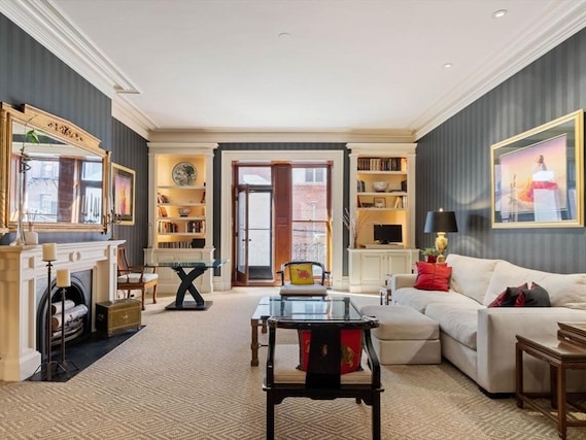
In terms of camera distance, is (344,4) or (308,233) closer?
(344,4)

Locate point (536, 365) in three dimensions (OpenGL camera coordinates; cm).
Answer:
(165, -99, -260)

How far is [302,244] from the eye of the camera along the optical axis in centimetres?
806

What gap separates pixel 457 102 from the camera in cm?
516

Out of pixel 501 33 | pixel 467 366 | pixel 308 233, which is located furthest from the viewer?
pixel 308 233

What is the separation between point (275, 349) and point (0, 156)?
8.31 feet

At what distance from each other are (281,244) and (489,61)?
16.6ft

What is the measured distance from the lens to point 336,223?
7111 mm

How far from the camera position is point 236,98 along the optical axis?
5239 millimetres

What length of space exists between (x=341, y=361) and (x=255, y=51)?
3.14 meters

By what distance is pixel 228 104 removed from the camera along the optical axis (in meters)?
5.51

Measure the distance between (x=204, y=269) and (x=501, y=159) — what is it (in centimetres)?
404

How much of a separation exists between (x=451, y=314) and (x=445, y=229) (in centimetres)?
178

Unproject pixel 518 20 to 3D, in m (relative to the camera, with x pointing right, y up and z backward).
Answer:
(1.94, 1.72, -3.29)

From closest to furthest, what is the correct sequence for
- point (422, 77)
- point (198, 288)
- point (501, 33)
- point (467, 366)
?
point (467, 366)
point (501, 33)
point (422, 77)
point (198, 288)

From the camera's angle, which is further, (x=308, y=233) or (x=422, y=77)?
(x=308, y=233)

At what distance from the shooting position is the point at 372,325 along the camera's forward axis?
6.34ft

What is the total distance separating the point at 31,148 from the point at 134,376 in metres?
2.08

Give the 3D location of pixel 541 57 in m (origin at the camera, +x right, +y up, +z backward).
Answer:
(2.33, 1.53, -3.59)

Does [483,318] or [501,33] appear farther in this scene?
[501,33]

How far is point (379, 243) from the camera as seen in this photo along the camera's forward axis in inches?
279

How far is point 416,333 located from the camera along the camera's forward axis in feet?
11.1

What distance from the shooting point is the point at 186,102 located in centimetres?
543
